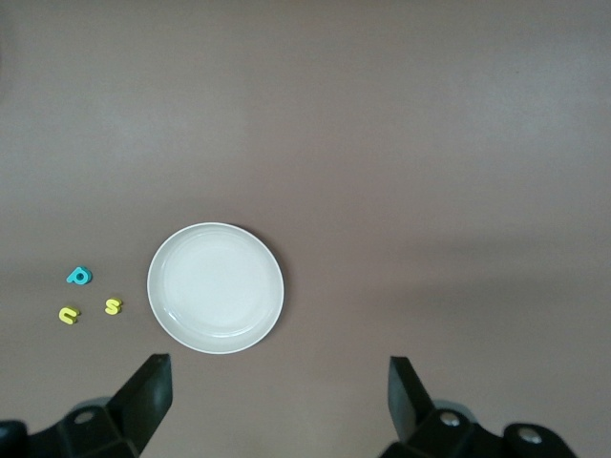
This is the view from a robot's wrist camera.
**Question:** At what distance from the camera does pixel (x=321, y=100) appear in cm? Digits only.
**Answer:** 51.0

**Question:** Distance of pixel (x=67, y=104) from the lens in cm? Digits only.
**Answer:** 51.7

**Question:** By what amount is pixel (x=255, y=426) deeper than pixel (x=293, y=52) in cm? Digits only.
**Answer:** 9.4

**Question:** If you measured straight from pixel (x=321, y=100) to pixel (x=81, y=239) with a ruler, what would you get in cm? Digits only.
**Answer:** 40.8

